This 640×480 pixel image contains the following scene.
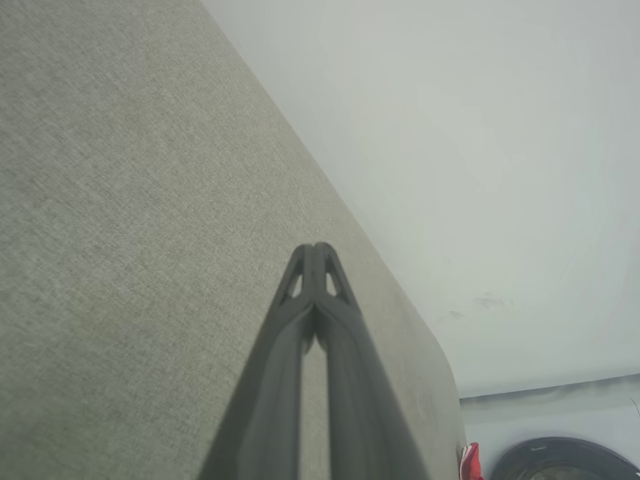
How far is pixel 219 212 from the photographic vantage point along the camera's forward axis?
0.24 metres

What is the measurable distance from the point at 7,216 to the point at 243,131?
20.6 cm

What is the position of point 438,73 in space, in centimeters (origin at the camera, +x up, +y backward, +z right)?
(28.1, -53.2, 19.9)

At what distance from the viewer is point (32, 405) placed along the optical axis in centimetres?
13.0

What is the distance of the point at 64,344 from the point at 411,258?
73.9 cm

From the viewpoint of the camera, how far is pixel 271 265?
0.27 meters

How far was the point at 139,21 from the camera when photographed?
0.805ft

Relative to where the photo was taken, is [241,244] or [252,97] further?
[252,97]

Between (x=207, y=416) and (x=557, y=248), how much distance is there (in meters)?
0.81

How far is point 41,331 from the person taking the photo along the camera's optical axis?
5.47 inches

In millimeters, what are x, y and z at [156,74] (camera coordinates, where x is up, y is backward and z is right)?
(124, -240, -122)

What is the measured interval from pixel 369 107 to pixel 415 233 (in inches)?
12.12

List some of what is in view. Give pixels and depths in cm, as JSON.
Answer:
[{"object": "white front-loading washing machine", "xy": [598, 426], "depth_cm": 91.2}]

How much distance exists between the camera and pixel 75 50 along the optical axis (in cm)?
19.0

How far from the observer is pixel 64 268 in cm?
15.2

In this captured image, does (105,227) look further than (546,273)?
No

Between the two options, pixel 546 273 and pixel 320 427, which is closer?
pixel 320 427

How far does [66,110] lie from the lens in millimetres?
174
